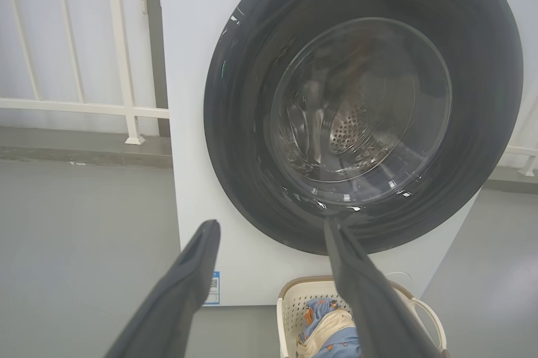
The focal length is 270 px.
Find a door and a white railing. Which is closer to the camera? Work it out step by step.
Door: at (237, 151), depth ≈ 41.3 cm
White railing: at (58, 105), depth ≈ 123.5 cm
Comparison: 41.3 < 123.5
Closer to the camera: door
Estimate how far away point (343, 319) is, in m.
0.513
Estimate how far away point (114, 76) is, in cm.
120.9
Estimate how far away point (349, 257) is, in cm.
8.3
